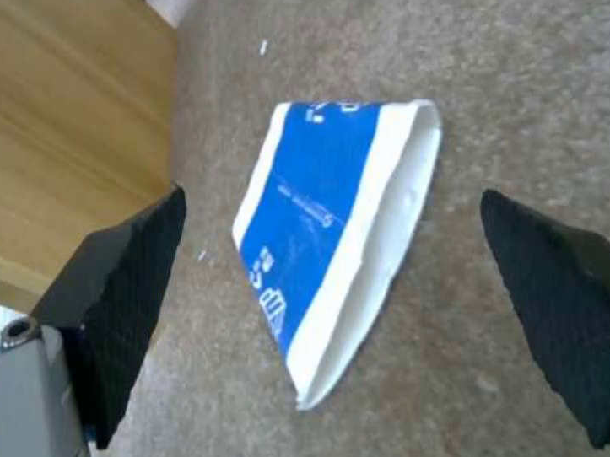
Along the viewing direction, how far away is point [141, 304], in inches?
Approximately 4.0 inches.
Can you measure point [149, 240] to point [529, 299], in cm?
I'd say 9.9 centimetres.
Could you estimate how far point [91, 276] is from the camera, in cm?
Estimated at 8.9 centimetres.
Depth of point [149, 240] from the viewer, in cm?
Looks like 10.7 centimetres.
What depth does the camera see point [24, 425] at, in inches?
About 2.5 inches from the camera.
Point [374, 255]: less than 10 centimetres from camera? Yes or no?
no
